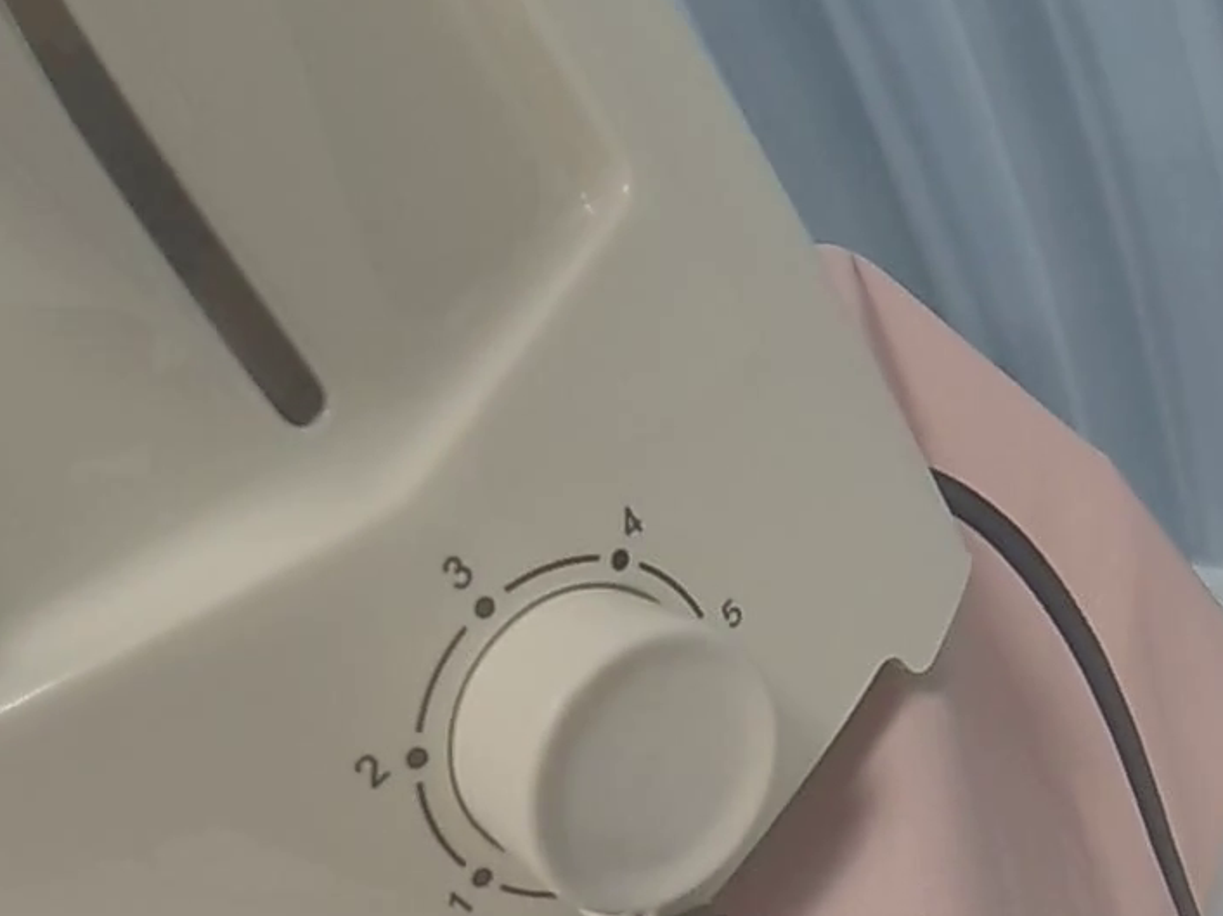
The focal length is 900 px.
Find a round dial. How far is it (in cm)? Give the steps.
Pixel: (610, 741)
Edges: (516, 856), (718, 632)
Span in pixels = sqrt((718 - 516)^2 + (856 - 632)^2) = 302 px
Physical span ≈ 2.7 cm
Depth = focal length * physical span / span in pixels = 900 * 2.7 / 302 = 8.0 cm
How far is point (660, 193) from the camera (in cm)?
9.3
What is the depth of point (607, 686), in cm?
7.6
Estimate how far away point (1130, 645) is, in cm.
27.6
